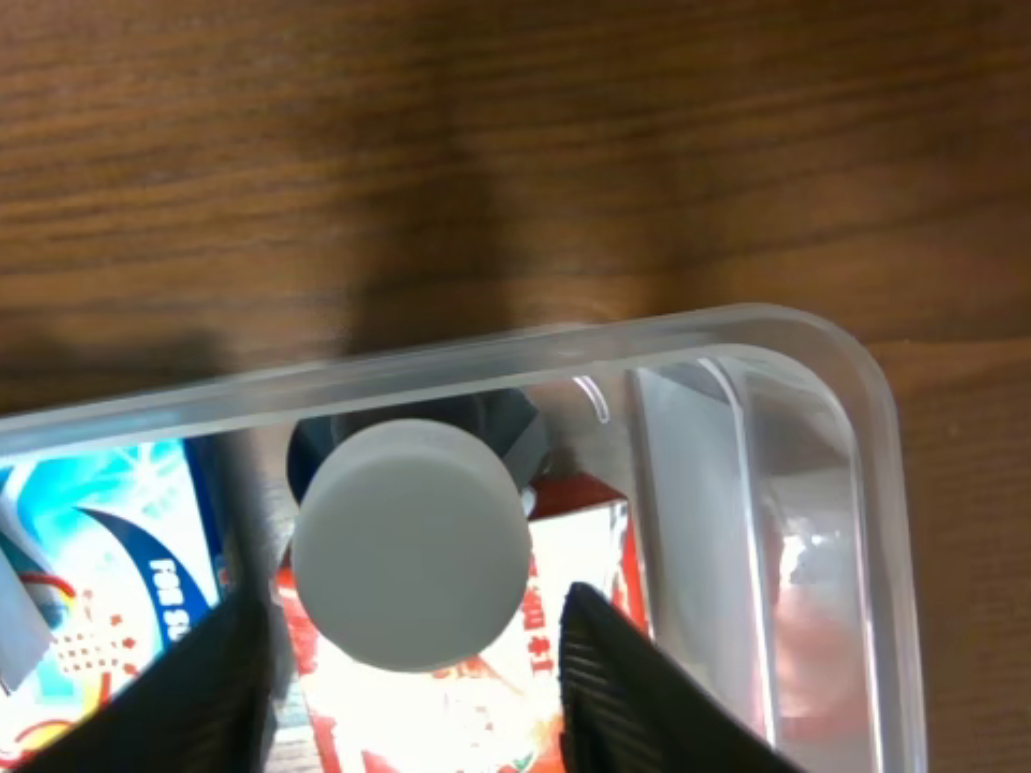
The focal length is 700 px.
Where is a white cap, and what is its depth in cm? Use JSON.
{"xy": [413, 537], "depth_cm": 8.8}
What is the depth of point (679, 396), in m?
0.20
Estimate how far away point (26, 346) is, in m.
0.20
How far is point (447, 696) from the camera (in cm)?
16.1
